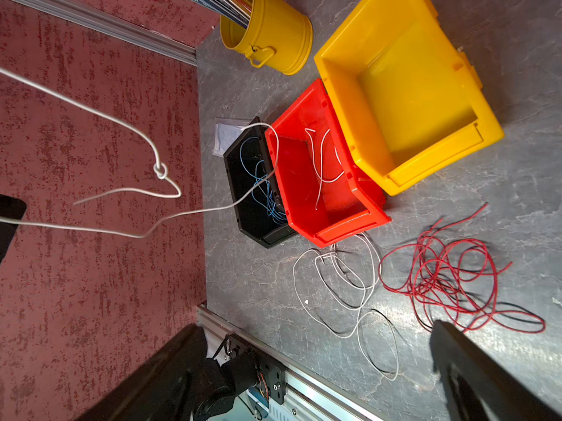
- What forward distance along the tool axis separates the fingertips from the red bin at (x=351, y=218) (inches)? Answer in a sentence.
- Measured along the approach axis, the fingertips are short of the red bin at (x=351, y=218) by 8.2 inches.
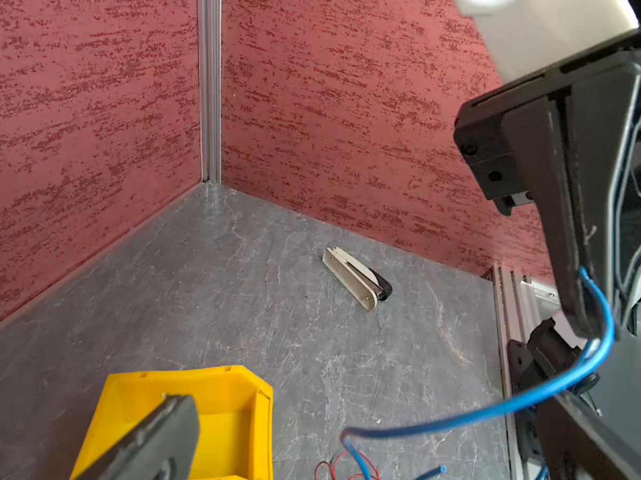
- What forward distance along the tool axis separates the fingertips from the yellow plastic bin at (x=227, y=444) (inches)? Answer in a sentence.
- Measured along the approach axis, the fingertips are short of the yellow plastic bin at (x=227, y=444) by 8.0 inches.
